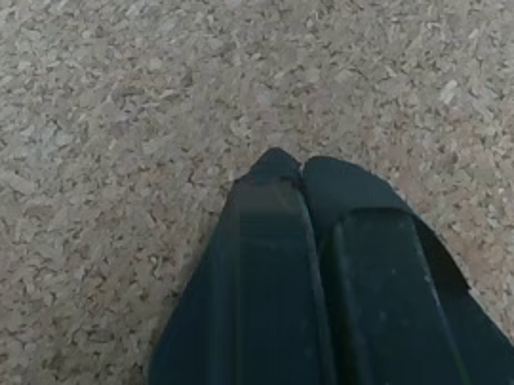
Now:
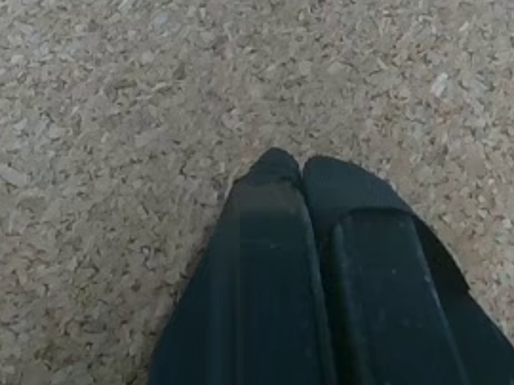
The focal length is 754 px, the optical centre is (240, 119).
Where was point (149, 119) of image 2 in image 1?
[157, 126]
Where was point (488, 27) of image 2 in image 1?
[497, 34]
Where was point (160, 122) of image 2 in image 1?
[168, 130]
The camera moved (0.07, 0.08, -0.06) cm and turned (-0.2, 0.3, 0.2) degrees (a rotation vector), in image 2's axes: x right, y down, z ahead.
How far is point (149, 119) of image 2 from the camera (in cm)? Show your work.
Same point in image 1: (157, 126)
Lens distortion: small
Corrected for the turn = (157, 126) rotated by (0.2, -0.3, -0.2) degrees = (153, 124)
Disparity in y = 124 - 119 = 5 px, too small to triangulate
Estimated depth ≈ 11.1 cm
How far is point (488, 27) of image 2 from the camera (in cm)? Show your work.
Same point in image 1: (497, 34)
Lens distortion: small
Corrected for the turn = (497, 34) rotated by (0.2, -0.3, -0.2) degrees = (492, 31)
Disparity in x = 492 - 488 = 4 px, too small to triangulate
Estimated depth ≈ 12.4 cm
